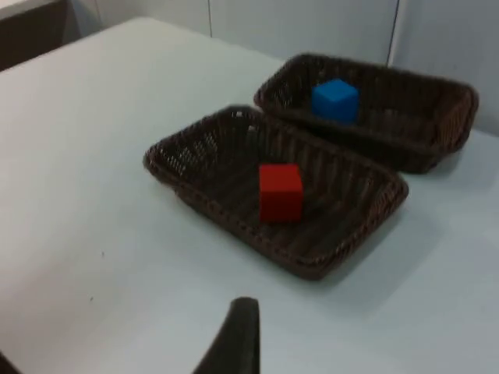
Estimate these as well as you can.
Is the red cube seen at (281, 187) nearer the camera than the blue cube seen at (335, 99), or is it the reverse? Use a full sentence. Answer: Between the red cube seen at (281, 187) and the blue cube seen at (335, 99), the one more in the foreground is the red cube.
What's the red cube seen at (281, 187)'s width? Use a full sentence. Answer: The red cube seen at (281, 187) is roughly 49 mm across.
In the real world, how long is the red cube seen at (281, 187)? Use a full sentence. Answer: From one end to the other, the red cube seen at (281, 187) is roughly 70 mm.
